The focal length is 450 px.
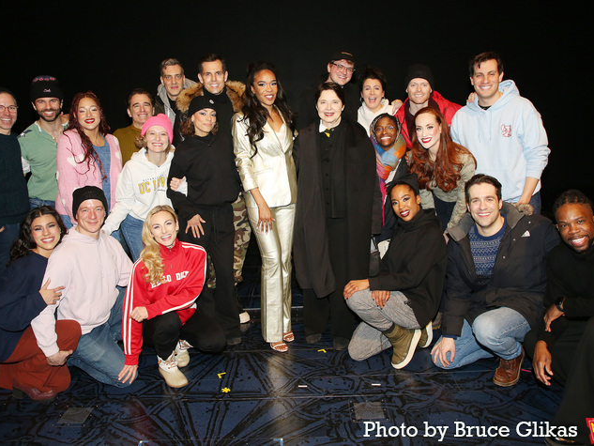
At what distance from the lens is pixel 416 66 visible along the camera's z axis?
10.0 ft

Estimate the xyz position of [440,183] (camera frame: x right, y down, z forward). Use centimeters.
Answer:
(88, -24, 273)

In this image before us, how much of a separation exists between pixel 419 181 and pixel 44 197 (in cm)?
250

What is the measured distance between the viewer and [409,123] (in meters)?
3.11

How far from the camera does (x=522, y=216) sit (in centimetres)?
244

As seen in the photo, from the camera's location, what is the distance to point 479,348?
8.44ft

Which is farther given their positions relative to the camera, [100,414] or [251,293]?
[251,293]

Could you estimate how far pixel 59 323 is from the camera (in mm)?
2472

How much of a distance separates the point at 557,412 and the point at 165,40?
5818 millimetres

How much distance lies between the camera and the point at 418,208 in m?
2.62

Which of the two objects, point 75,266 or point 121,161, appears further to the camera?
point 121,161

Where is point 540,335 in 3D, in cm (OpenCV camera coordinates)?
(122, 57, 223)

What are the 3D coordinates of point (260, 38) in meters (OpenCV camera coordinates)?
(-0.48, -2.43, 5.88)

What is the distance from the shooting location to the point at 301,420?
215 cm

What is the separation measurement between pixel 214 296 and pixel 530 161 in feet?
7.31

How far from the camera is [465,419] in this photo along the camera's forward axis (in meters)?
2.10

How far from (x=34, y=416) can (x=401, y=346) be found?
2.00 metres

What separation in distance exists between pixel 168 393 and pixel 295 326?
1110 millimetres

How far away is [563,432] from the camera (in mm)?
1877

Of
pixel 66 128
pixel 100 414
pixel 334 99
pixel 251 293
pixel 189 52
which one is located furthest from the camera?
pixel 189 52

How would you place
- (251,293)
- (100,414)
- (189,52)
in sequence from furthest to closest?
1. (189,52)
2. (251,293)
3. (100,414)

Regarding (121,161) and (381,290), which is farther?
(121,161)

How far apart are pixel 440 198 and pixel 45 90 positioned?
8.84 ft
